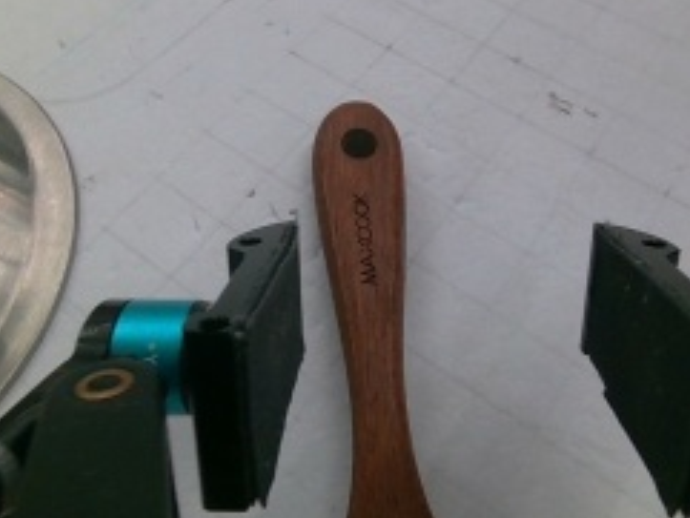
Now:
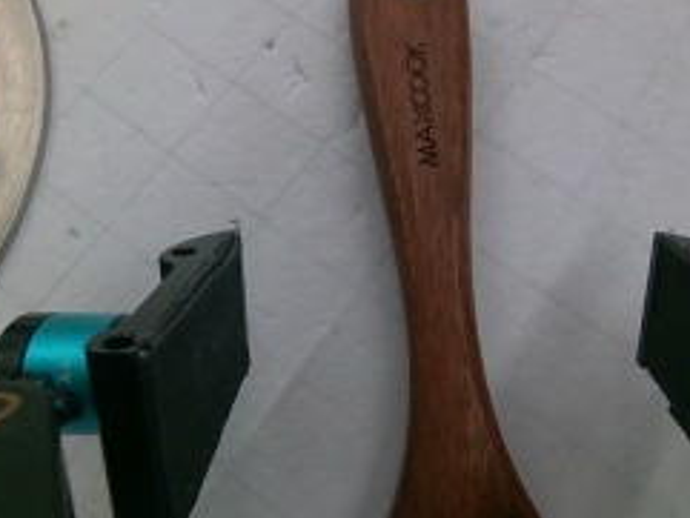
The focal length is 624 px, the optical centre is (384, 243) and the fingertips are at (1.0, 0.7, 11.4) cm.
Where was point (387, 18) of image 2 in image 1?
[341, 175]
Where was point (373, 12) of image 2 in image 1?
[330, 170]
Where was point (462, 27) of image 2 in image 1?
[397, 181]
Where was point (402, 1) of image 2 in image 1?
[351, 162]
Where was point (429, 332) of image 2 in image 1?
[368, 413]
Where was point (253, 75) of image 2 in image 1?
[238, 217]
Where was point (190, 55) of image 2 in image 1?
[189, 202]
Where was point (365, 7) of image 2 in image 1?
[324, 166]
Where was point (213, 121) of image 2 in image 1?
[205, 252]
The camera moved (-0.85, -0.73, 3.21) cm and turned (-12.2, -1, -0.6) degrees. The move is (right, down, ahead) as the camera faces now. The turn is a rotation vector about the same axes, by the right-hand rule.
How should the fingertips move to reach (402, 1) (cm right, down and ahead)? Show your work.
Match in image 1: (351, 162)
Lens distortion: small
Corrected for the turn = (351, 162) rotated by (12.2, 1, 0.6) degrees = (362, 21)
Parallax in x = 362 - 402 = -40 px
Pixels from centre = 362 - 384 = -22 px
Depth = (focal length * move right - pixels from centre * move ahead) / parallax = (624 * (-0.85) - (-22) * 3.21) / (-40) = (-530.4 - (-70.62)) / (-40) = -459.78 / (-40) = 11.5 cm
Right of the camera = (x - centre x) * depth / focal length = (402 - 384) * 11.5 / 624 = 0.3 cm
Down from the camera = (y - centre y) * depth / focal length = (1 - 243) * 11.5 / 624 = -4.5 cm
From the fingertips = (right, down, depth) - fingertips = (0.3, -4.5, 11.5) - (1.0, 0.7, 11.4) = (-0.7, -5.2, 0.1) cm
If I closed now, would that point be between the fingertips? no
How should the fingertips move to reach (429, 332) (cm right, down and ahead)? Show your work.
Match in image 1: (368, 413)
Lens distortion: small
Corrected for the turn = (368, 413) rotated by (12.2, 1, 0.6) degrees = (378, 276)
Parallax in y = 276 - 332 = -56 px
Pixels from centre = 276 - 243 = 33 px
Depth = (focal length * move down - pixels from centre * move ahead) / parallax = (624 * (-0.73) - 33 * 3.21) / (-56) = (-455.52 - 105.93) / (-56) = -561.45 / (-56) = 10.0 cm
Right of the camera = (x - centre x) * depth / focal length = (429 - 384) * 10.0 / 624 = 0.7 cm
Down from the camera = (y - centre y) * depth / focal length = (332 - 243) * 10.0 / 624 = 1.4 cm
From the fingertips = (right, down, depth) - fingertips = (0.7, 1.4, 10.0) - (1.0, 0.7, 11.4) = (-0.3, 0.7, -1.4) cm
If I closed now, would that point be between the fingertips? yes
